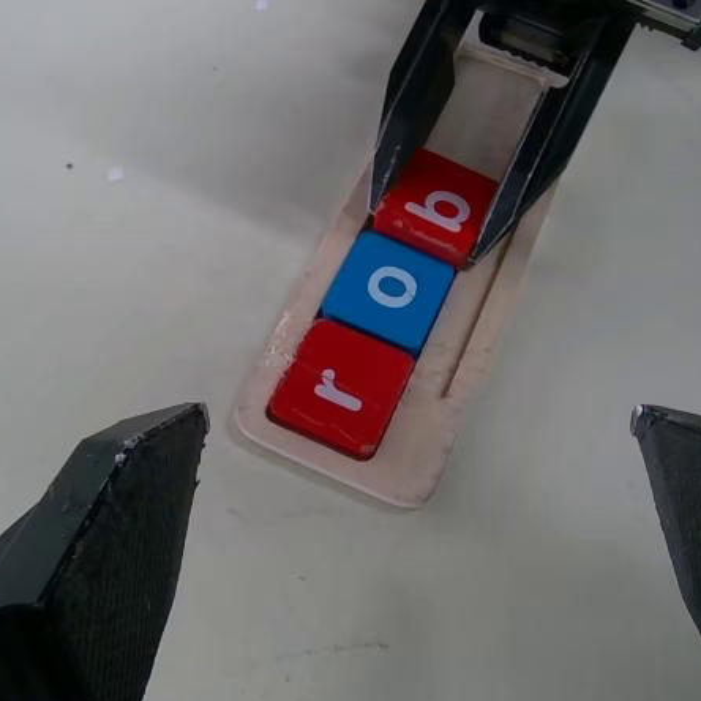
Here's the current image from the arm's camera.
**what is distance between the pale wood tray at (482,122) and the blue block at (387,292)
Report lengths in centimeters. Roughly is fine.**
8

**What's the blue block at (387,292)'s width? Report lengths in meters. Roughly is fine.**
0.03

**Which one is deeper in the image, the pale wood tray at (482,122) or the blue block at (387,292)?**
pale wood tray

